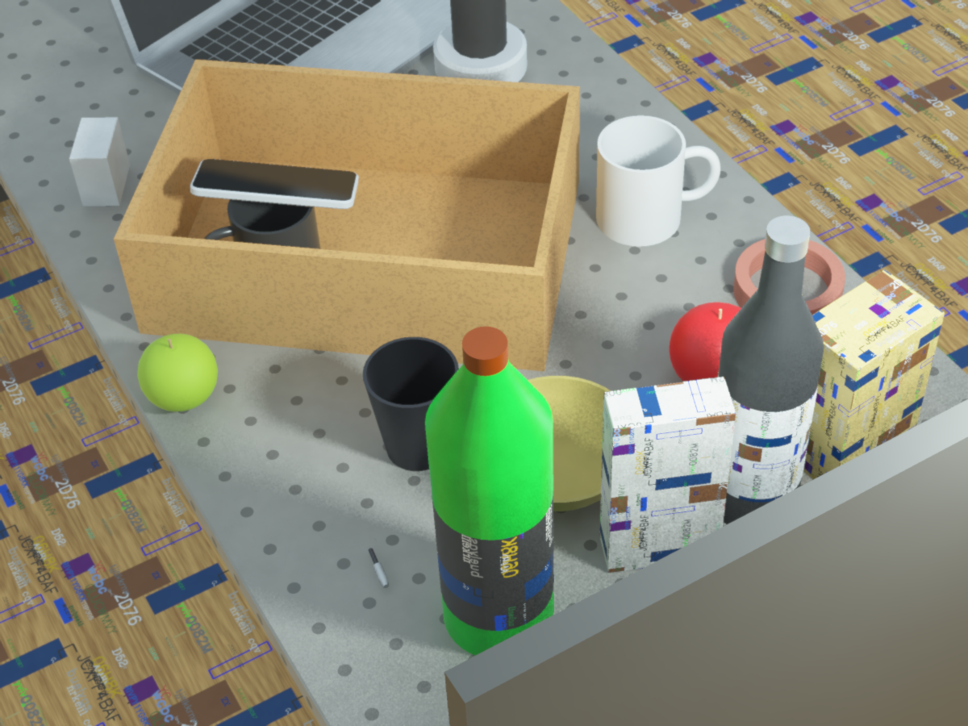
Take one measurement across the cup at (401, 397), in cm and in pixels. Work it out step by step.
Real span ≈ 10.0 cm
Endpoints: (386, 450), (420, 337)
Apparent span = √((420 − 386)² + (450 − 337)²) = 118 px
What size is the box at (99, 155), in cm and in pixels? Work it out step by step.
Real span ≈ 8.7 cm
Endpoints: (99, 118), (99, 205)
Apparent span = 205 − 118 = 87 px
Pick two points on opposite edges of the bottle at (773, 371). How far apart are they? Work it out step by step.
Real span ≈ 7.4 cm
Endpoints: (719, 365), (819, 376)
Apparent span = √((819 − 719)² + (376 − 365)²) = 101 px
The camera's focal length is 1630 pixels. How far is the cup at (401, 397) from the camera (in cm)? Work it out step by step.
Depth = focal length × real span / apparent span = 1630 × 10.0 / 118 = 138.1 cm
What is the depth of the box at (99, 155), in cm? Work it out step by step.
Depth = focal length × real span / apparent span = 1630 × 8.7 / 87 = 163.0 cm
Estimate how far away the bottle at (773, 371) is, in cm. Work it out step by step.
Depth = focal length × real span / apparent span = 1630 × 7.4 / 101 = 119.4 cm
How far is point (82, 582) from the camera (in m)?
2.133
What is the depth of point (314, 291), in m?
1.437
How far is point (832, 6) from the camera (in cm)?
293.5
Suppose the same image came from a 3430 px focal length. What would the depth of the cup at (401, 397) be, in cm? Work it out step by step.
Depth = focal length × real span / apparent span = 3430 × 10.0 / 118 = 290.7 cm
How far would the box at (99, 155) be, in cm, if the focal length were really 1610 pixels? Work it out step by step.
Depth = focal length × real span / apparent span = 1610 × 8.7 / 87 = 161.0 cm
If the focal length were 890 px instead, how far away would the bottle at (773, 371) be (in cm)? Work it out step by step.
Depth = focal length × real span / apparent span = 890 × 7.4 / 101 = 65.2 cm
